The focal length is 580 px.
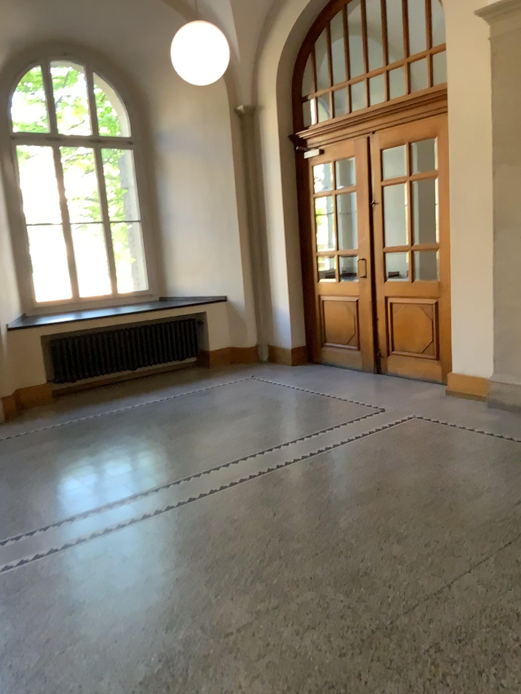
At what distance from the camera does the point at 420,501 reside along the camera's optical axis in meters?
3.40

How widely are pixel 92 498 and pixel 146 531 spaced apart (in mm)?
656

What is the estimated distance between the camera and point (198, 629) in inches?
95.1

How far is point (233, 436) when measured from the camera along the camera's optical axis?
4820mm

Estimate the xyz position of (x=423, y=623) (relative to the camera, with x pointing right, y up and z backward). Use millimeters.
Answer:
(666, -1155, -2344)

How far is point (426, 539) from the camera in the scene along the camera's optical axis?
9.77 ft

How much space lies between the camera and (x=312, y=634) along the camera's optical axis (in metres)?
2.33

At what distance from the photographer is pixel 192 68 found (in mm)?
4746

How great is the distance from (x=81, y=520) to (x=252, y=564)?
3.91 ft

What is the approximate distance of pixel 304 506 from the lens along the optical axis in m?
3.46

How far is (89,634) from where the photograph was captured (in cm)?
243

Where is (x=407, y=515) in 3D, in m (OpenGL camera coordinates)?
(0.83, -0.99, -3.25)

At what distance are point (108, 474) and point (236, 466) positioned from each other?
920 millimetres

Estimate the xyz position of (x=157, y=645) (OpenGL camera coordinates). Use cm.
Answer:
(-41, -124, -234)

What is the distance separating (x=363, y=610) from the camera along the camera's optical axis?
2.45 meters

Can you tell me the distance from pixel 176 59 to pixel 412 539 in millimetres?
4051
